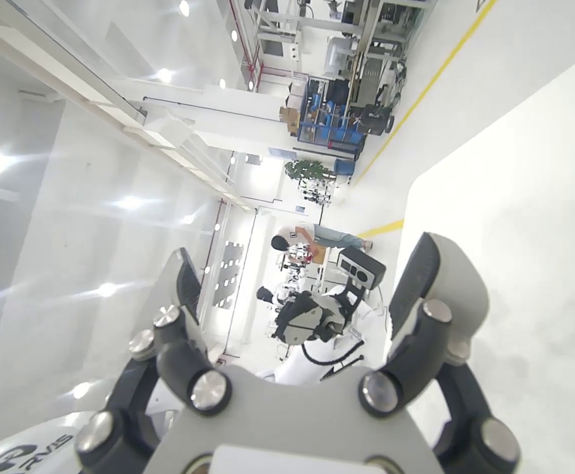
> Tell me: the surface at (215, 282) or the surface at (98, 303), which is nearer the camera?
the surface at (98, 303)
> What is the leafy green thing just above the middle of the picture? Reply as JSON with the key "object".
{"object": "plant"}
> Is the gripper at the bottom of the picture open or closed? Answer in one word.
Open
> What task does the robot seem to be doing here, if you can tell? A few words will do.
Unclear; gripper is open and empty
> From the camera's point of view, which is nearer: the surface at (296, 202) or the spot at (306, 170)?
the spot at (306, 170)
